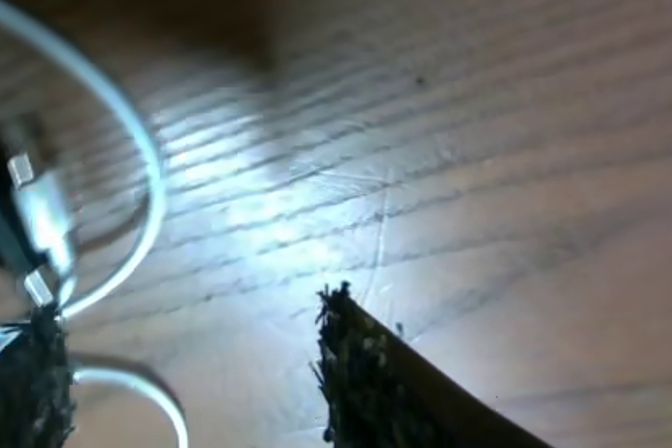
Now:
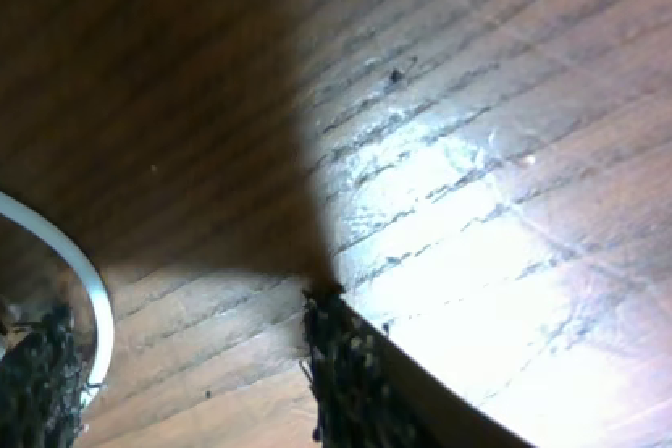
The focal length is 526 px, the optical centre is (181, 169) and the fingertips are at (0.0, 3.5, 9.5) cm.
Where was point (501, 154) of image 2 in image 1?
[471, 155]
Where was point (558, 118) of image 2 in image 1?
[511, 139]
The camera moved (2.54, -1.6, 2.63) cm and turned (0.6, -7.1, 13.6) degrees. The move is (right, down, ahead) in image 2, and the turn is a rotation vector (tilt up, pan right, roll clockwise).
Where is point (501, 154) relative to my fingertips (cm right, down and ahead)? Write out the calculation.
Match in image 1: (471, 155)
Lens distortion: small
Corrected for the turn = (471, 155) rotated by (-0.6, 7.1, -13.6) degrees = (550, 78)
Parallax in y = 78 - 154 = -76 px
Pixels from centre = 78 - 169 = -91 px
Depth = (focal length * move down - pixels from centre * move ahead) / parallax = (526 * (-1.6) - (-91) * 2.63) / (-76) = (-841.6 - (-239.33)) / (-76) = -602.27 / (-76) = 7.9 cm
Right of the camera = (x - centre x) * depth / focal length = (501 - 181) * 7.9 / 526 = 4.8 cm
Down from the camera = (y - centre y) * depth / focal length = (154 - 169) * 7.9 / 526 = -0.2 cm
From the fingertips = (right, down, depth) - fingertips = (4.8, -0.2, 7.9) - (0.0, 3.5, 9.5) = (4.8, -3.7, -1.6) cm
Between the fingers? no
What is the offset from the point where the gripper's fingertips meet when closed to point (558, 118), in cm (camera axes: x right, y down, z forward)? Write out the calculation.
Match in image 1: (511, 139)
Lens distortion: small
Corrected for the turn = (511, 139) rotated by (-0.6, 7.1, -13.6) degrees = (591, 50)
Parallax in y = 50 - 118 = -68 px
Pixels from centre = 50 - 169 = -119 px
Depth = (focal length * move down - pixels from centre * move ahead) / parallax = (526 * (-1.6) - (-119) * 2.63) / (-68) = (-841.6 - (-312.97)) / (-68) = -528.63 / (-68) = 7.8 cm
Right of the camera = (x - centre x) * depth / focal length = (558 - 181) * 7.8 / 526 = 5.6 cm
Down from the camera = (y - centre y) * depth / focal length = (118 - 169) * 7.8 / 526 = -0.8 cm
From the fingertips = (right, down, depth) - fingertips = (5.6, -0.8, 7.8) - (0.0, 3.5, 9.5) = (5.6, -4.3, -1.7) cm
Between the fingers? no
